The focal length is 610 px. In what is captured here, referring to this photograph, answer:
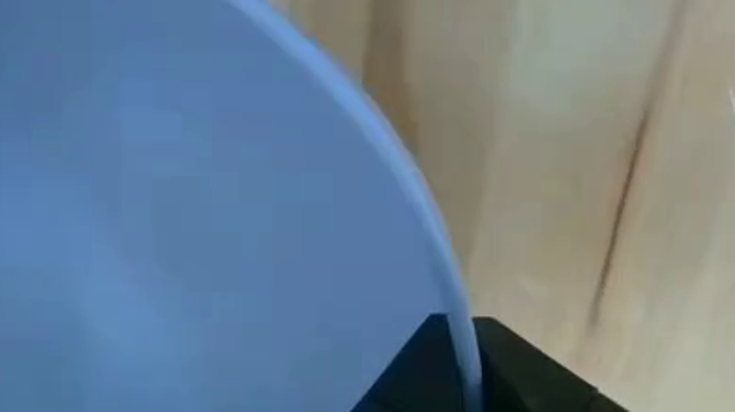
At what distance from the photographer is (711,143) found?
0.496 ft

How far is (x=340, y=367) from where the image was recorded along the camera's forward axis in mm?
118

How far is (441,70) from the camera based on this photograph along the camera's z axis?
0.179m

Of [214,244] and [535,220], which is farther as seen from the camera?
[535,220]

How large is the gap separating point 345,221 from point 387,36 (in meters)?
0.092

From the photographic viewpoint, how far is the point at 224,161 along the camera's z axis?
117 millimetres

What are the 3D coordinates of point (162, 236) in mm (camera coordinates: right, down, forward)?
(-42, 7, 129)

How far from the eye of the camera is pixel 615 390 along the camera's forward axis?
16.9 cm

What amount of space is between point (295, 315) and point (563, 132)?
93 millimetres

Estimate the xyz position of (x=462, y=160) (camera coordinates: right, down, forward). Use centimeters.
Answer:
(2.8, -1.3, 17.9)

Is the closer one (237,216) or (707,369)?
(237,216)

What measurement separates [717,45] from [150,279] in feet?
0.480

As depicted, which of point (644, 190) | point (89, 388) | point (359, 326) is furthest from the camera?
point (644, 190)

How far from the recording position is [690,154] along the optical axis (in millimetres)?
153

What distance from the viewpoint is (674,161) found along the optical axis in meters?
0.155

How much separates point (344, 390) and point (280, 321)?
0.74 inches

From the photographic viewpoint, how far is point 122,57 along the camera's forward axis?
4.54 inches
